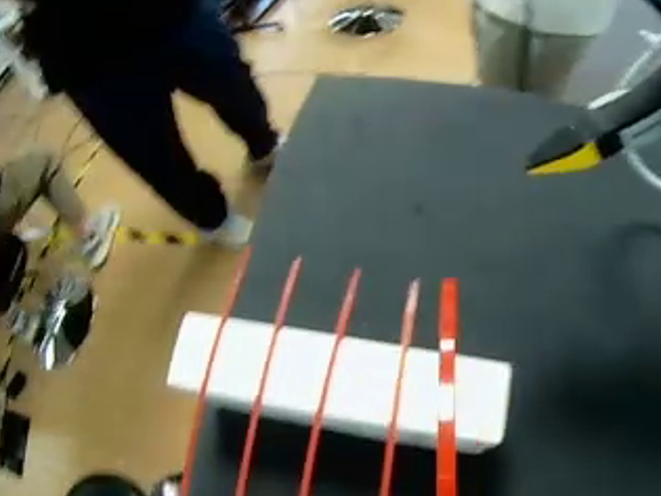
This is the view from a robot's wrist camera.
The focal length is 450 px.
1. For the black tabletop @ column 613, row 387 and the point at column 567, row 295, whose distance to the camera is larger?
The point at column 567, row 295, it's more distant.
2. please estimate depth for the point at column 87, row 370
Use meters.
Roughly 1.404 meters from the viewpoint.
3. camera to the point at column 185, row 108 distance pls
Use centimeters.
That's 201.2 centimeters.
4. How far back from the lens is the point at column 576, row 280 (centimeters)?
Maybe 45.0 centimeters.
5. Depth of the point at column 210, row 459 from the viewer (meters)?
0.419 meters, roughly.
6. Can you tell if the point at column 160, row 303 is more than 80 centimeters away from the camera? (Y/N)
Y
